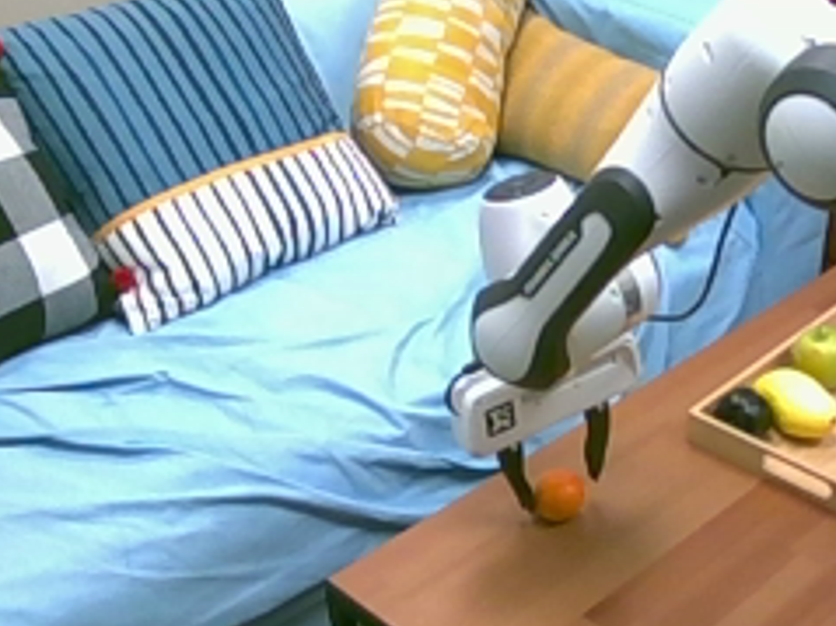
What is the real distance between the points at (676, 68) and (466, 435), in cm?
44.1
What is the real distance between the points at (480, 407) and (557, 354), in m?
0.189
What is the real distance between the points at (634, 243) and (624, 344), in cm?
32.2
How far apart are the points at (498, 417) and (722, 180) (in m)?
0.396
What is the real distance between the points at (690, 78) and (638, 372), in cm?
44.6
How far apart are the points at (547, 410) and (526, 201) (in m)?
0.230
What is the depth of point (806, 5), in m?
0.922
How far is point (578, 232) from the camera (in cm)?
105.6
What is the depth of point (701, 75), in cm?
97.2
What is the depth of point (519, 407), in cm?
132.3
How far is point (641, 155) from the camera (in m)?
1.017
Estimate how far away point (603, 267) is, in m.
1.058
